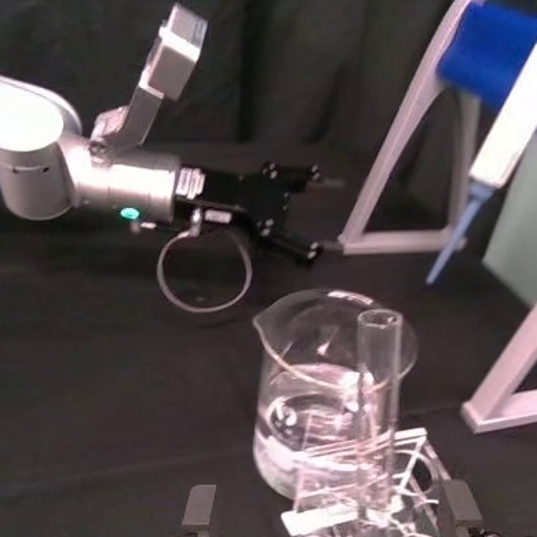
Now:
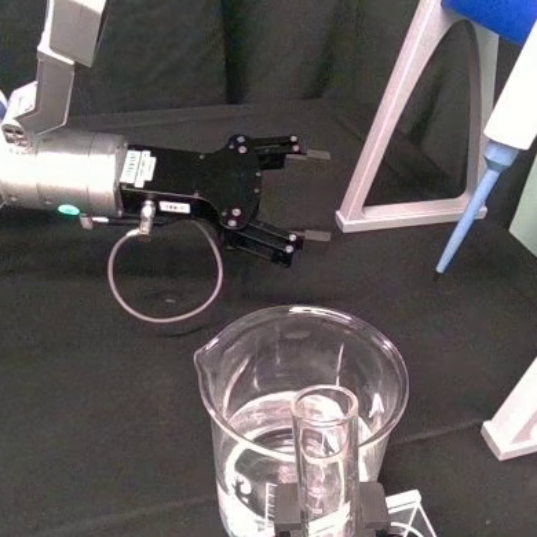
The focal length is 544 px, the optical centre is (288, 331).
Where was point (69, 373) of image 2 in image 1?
[118, 351]
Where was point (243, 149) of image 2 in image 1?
[274, 174]
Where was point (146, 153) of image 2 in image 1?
[197, 171]
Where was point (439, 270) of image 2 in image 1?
[429, 282]
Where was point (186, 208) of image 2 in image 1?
[227, 218]
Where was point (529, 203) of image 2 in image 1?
[499, 239]
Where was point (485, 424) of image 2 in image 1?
[464, 405]
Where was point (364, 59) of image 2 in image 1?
[360, 111]
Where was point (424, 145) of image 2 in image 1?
[410, 189]
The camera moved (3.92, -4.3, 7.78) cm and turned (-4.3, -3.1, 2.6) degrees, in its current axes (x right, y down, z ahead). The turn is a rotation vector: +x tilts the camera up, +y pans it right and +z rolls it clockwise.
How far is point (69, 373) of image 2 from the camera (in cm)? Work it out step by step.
Match in image 1: (118, 351)
Lens distortion: small
With the camera's turn undone = (118, 351) rotated by (4.3, 3.1, -2.6) degrees = (150, 317)
Parallax in x = 150 − 69 = 81 px
Pixels from centre = 150 − 288 = -138 px
Depth = (focal length × move right − pixels from centre × move ahead) / parallax = (544 × 3.92 − (-138) × 7.78) / 81 = (2132.48 − (-1073.64)) / 81 = 3206.12 / 81 = 39.6 cm
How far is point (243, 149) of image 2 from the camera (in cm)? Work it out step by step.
Match in image 1: (274, 174)
Lens distortion: small
With the camera's turn undone = (274, 174) rotated by (4.3, 3.1, -2.6) degrees = (295, 129)
Parallax in x = 295 − 243 = 52 px
Pixels from centre = 295 − 288 = 7 px
Depth = (focal length × move right − pixels from centre × move ahead) / parallax = (544 × 3.92 − 7 × 7.78) / 52 = (2132.48 − 54.46) / 52 = 2078.02 / 52 = 40.0 cm
